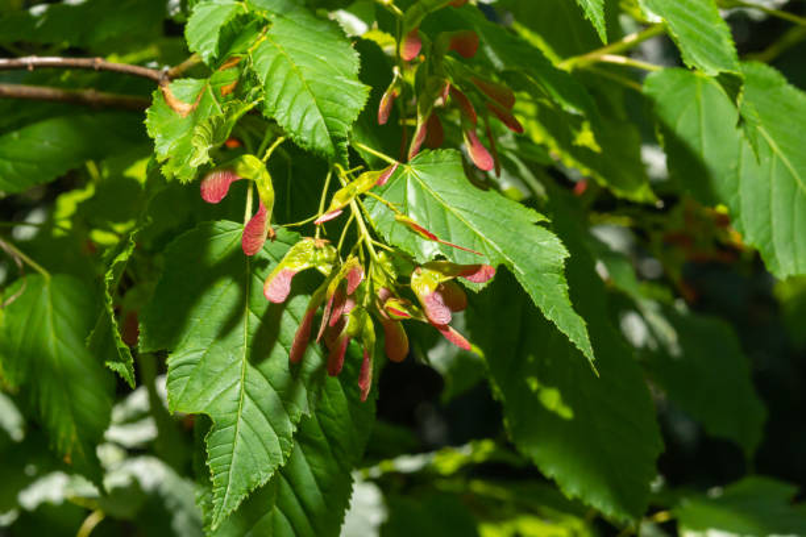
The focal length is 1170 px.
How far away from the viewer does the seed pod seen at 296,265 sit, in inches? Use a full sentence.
The camera sees the seed pod seen at 296,265 at a depth of 11.2 inches.
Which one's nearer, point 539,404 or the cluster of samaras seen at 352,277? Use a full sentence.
Comparing how far point 539,404 and the cluster of samaras seen at 352,277 are from the camera, the nearer is the cluster of samaras seen at 352,277.
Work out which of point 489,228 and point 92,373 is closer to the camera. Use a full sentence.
Out of point 489,228 and point 92,373, closest to the camera is point 489,228.
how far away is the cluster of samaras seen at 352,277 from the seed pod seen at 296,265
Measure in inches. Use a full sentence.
The actual distance between the seed pod seen at 296,265 and the cluster of samaras seen at 352,277 is close to 0.6 inches.
